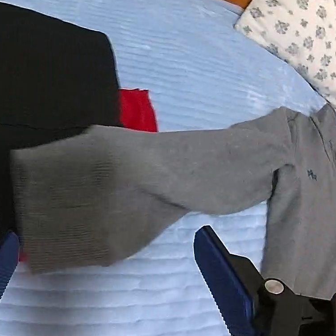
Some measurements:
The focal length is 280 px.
Question: Figure out the depth difference between point 208,207 and the closer point 75,328
(in cm) Return JSON.
Answer: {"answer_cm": 10.7}

Question: Between point 223,26 and point 87,312, what's closest to the camera? Return JSON.
Answer: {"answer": "point 87,312"}

Question: Checking: how far is point 259,181 from my camera right now in cm? Return JSON.
Answer: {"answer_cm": 41.9}

